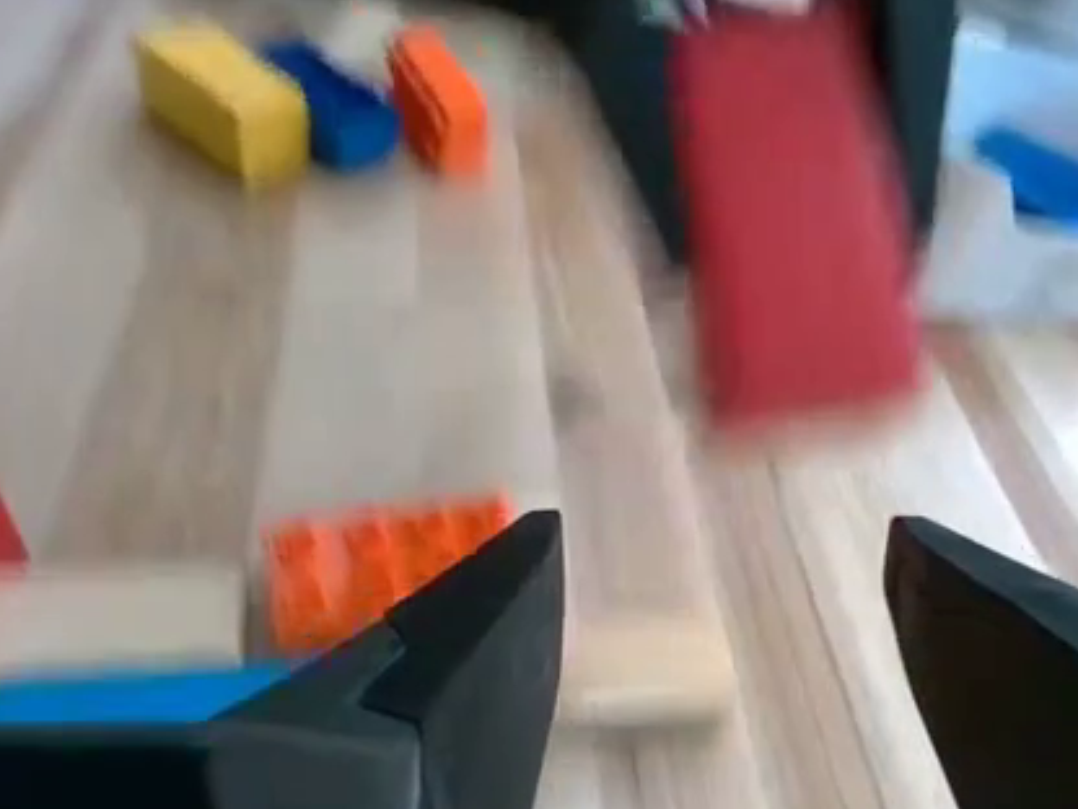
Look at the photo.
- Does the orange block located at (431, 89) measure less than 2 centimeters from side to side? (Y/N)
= N
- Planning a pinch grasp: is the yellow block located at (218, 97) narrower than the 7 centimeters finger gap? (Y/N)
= Y
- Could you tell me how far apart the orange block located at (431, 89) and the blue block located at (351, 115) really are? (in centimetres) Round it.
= 3
